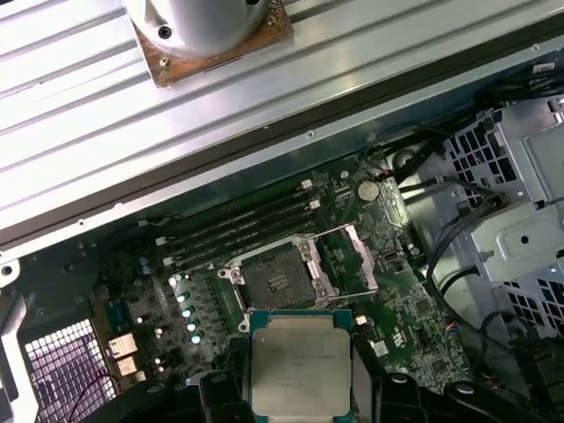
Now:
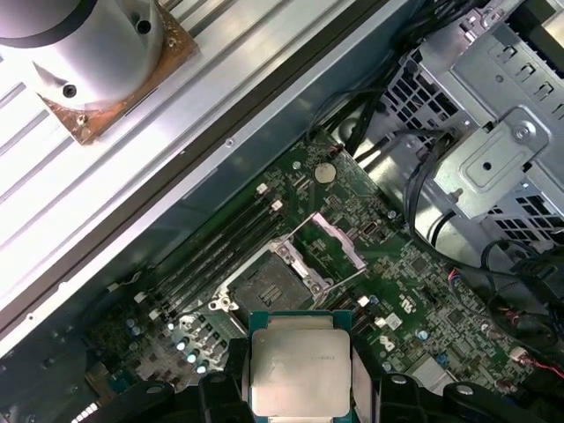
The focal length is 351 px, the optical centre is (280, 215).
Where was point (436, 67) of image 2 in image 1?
[511, 132]
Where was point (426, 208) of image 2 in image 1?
[448, 258]
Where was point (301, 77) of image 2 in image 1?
[395, 99]
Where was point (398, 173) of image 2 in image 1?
[434, 216]
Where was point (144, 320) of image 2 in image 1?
[155, 263]
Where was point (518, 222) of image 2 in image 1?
[530, 302]
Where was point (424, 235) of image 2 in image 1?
[437, 281]
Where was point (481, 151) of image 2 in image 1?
[524, 224]
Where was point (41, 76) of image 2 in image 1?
[147, 10]
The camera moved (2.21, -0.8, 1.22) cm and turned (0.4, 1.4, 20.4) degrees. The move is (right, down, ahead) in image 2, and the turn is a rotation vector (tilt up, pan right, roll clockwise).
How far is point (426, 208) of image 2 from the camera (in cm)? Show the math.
In image 1: (448, 258)
Lens distortion: small
With the camera's turn undone = (448, 258) rotated by (-0.4, -1.4, -20.4) degrees = (443, 201)
Disparity in x = 443 - 426 = 17 px
Pixels from centre = 443 - 280 = 163 px
Depth = (focal length · move right - pixels from centre · move ahead) / disparity = (351 · 2.21 - 163 · 1.22) / 17 = (775.71 - 198.86) / 17 = 576.85 / 17 = 33.9 cm
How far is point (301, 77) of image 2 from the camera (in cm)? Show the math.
In image 1: (395, 99)
Lens distortion: small
With the camera's turn undone = (395, 99) rotated by (-0.4, -1.4, -20.4) degrees = (339, 71)
Disparity in x = 339 - 301 = 38 px
Pixels from centre = 339 - 280 = 59 px
Depth = (focal length · move right - pixels from centre · move ahead) / disparity = (351 · 2.21 - 59 · 1.22) / 38 = (775.71 - 71.98) / 38 = 703.73 / 38 = 18.5 cm
